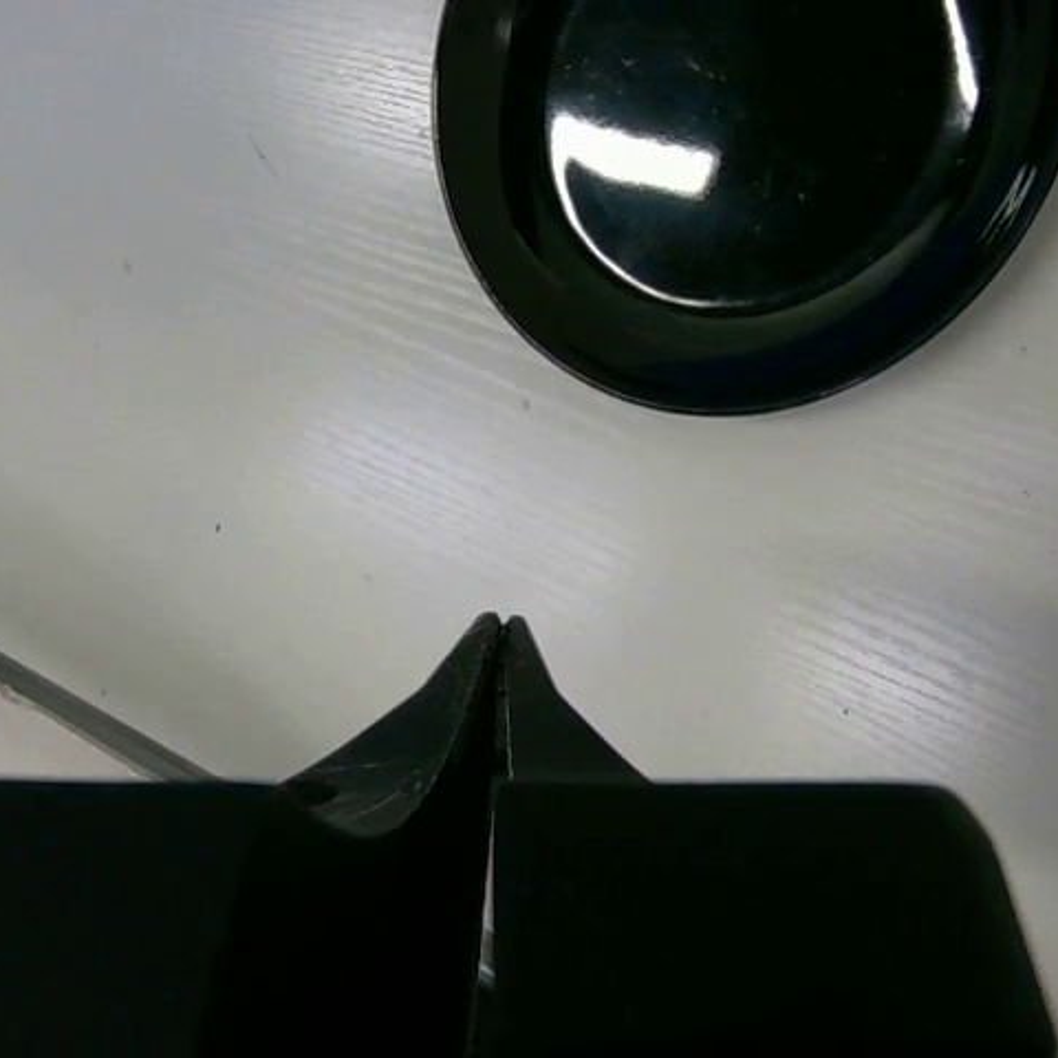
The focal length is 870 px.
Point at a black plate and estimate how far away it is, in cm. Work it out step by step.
Location: (728, 203)
Edges: (450, 207), (1037, 207)
Apparent size = 1037 - 450 = 587 px
Actual size ≈ 14.0 cm
Distance from the camera = focal length * actual size / apparent size = 870 * 14.0 / 587 = 20.7 cm
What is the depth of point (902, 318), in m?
0.199
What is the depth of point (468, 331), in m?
0.260
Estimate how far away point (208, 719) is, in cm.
35.3
